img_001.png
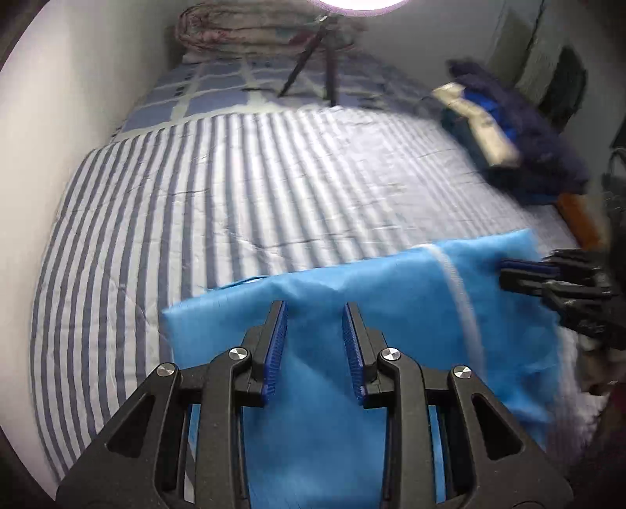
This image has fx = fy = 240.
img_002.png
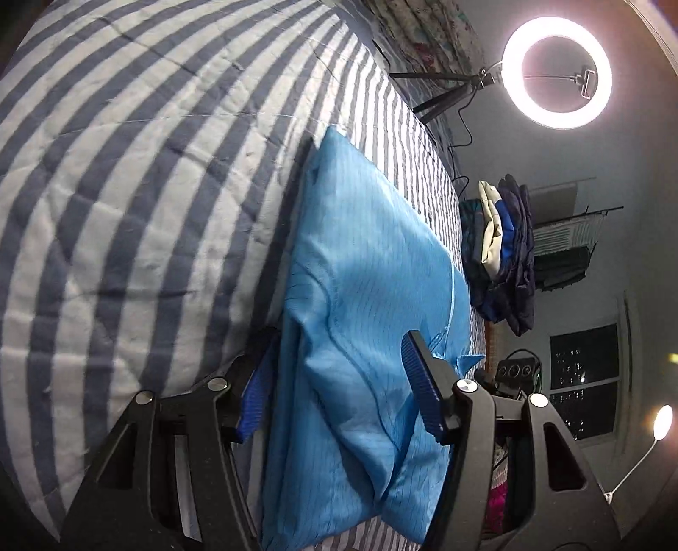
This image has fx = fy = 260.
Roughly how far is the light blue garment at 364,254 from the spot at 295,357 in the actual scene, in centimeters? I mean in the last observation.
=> 6.2
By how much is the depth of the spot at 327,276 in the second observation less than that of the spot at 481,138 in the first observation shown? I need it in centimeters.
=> 21.9
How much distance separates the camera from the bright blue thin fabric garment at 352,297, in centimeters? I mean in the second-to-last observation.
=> 12.4
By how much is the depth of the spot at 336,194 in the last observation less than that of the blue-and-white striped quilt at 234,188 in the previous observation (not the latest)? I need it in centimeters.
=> 10.7
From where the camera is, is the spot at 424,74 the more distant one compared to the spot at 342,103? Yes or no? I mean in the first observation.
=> yes
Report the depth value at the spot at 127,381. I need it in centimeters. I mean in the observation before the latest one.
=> 11.7
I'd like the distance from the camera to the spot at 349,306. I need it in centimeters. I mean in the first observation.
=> 10.9
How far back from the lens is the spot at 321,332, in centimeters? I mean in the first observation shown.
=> 11.7
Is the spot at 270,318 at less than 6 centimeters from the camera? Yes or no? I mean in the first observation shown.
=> no
